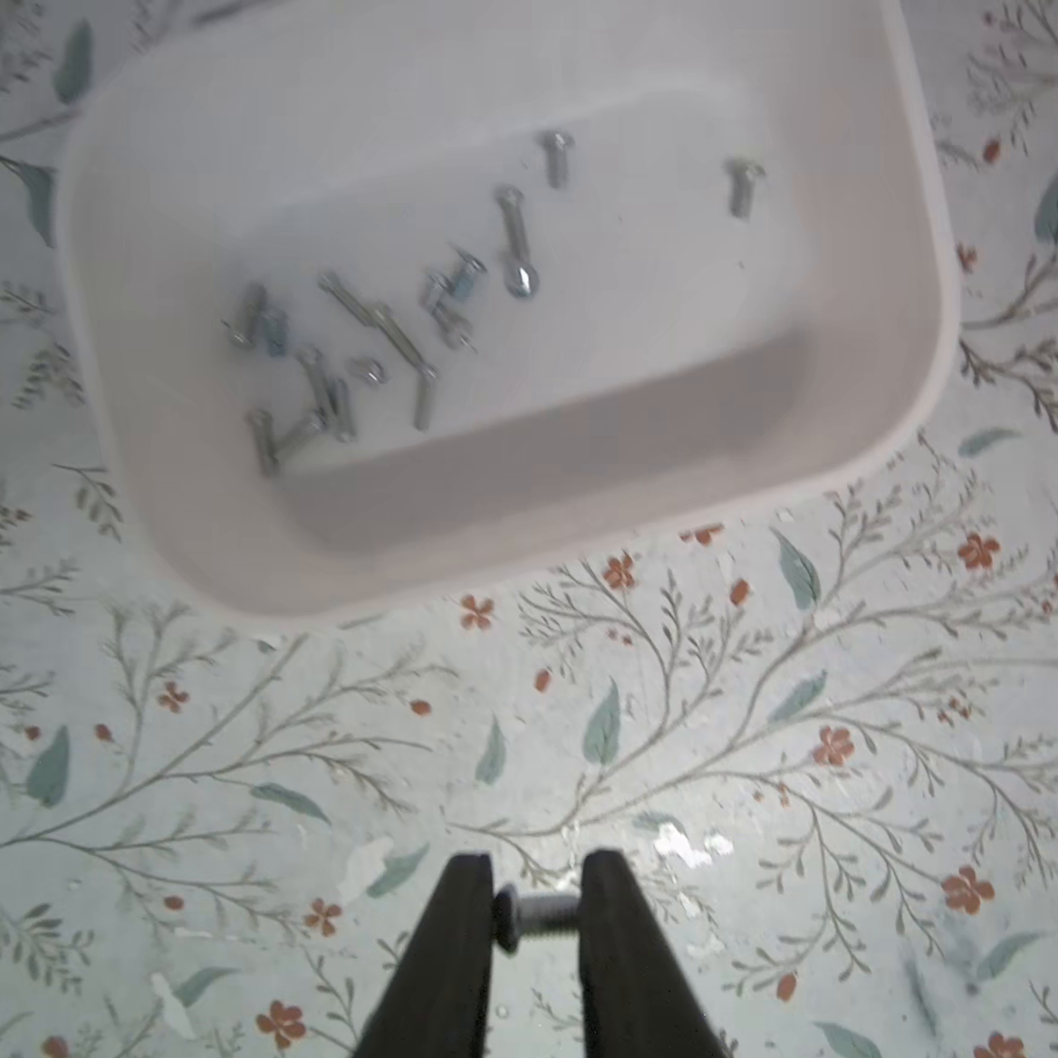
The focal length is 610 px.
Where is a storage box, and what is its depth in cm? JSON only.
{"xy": [568, 460], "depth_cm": 23.1}
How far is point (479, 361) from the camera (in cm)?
22.9
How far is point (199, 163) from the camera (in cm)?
20.4
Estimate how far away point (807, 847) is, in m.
0.236
